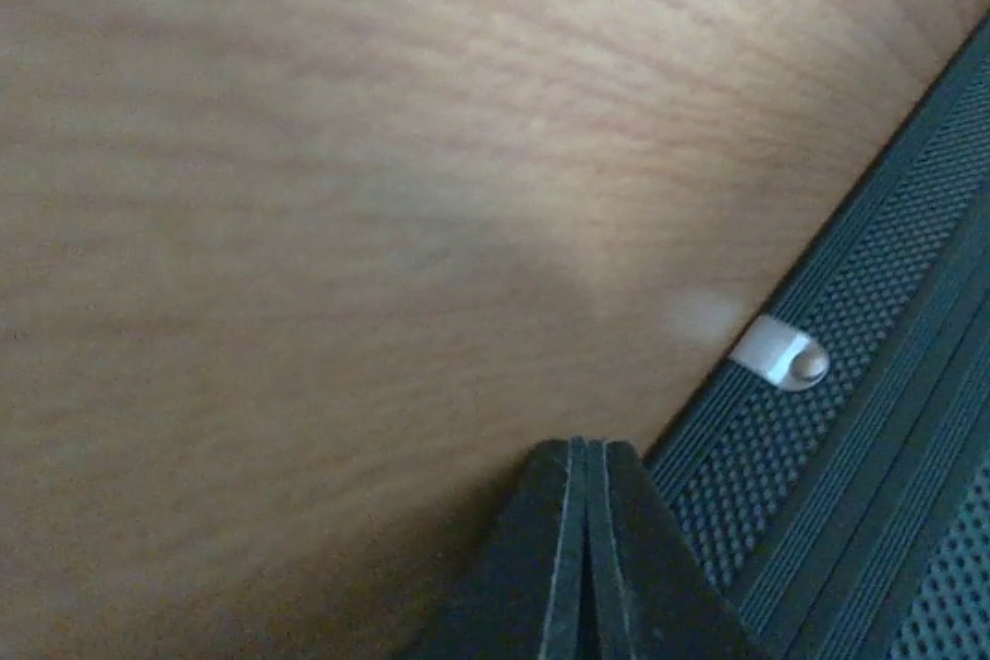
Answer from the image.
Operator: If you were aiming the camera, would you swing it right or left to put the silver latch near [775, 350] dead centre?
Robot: right
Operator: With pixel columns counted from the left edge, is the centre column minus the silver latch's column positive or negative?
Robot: negative
